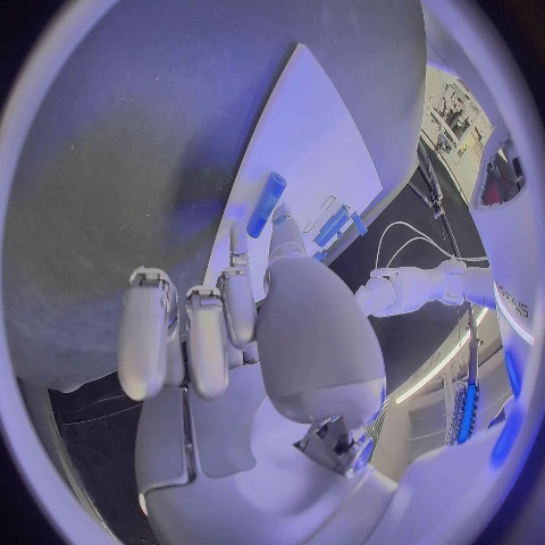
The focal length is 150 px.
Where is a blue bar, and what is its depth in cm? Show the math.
Pixel: (275, 186)
Edges: (250, 236), (280, 176)
Size in pixels = sqrt((280 - 250)^2 + (236 - 176)^2) = 67 px
Real size: about 5.0 cm
Depth = focal length * real size / size in pixels = 150 * 5.0 / 67 = 11.2 cm
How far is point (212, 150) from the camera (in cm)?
7.7
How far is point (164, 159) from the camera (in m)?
0.06
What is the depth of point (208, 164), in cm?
8.2
